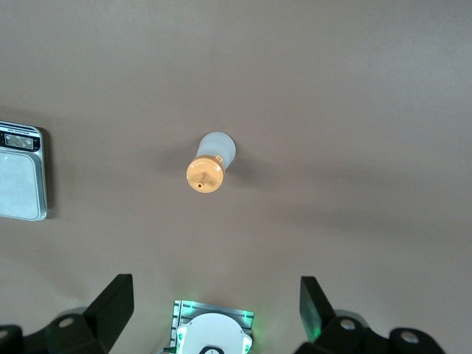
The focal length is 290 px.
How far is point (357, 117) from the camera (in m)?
0.521
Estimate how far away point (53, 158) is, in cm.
58.0
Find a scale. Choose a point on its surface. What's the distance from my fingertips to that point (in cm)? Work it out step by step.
Where the fingertips would meet: at (219, 282), depth ~ 16.4 cm
Scale: at (22, 153), depth ~ 54.9 cm
Ahead = object depth - fingertip depth = 54.9 - 16.4 = 38.5 cm
Right of the fingertips ~ -40.8 cm
Down from the fingertips ~ -10.9 cm
Distance = sqrt(ahead**2 + right**2 + down**2) = sqrt(38.5**2 + (-40.8)**2 + (-10.9)**2) = 57.1 cm
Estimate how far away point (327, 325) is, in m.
0.109
